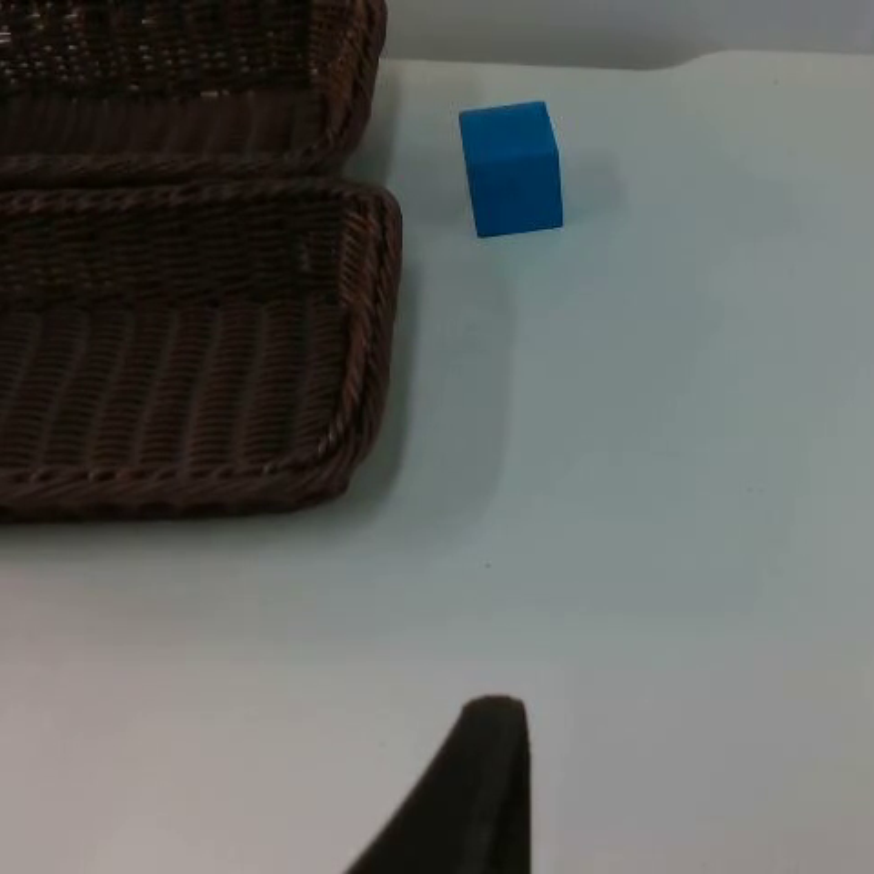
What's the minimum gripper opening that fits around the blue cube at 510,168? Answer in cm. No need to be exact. 5
